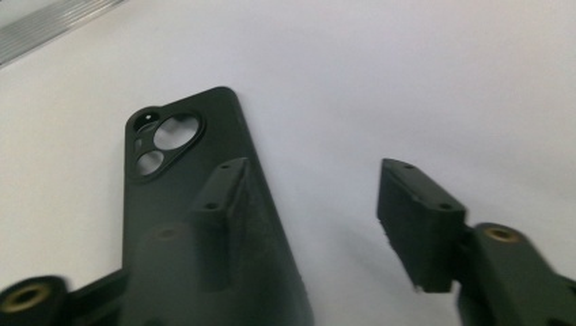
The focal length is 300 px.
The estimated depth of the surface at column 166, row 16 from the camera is 30.3 cm.
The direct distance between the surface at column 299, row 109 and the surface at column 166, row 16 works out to 20.7 cm.
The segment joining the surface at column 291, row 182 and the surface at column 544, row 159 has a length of 12.8 cm.
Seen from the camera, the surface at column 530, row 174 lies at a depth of 14.3 cm.
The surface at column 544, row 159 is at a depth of 14.6 cm.
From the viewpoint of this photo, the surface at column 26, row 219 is 17.8 cm away.
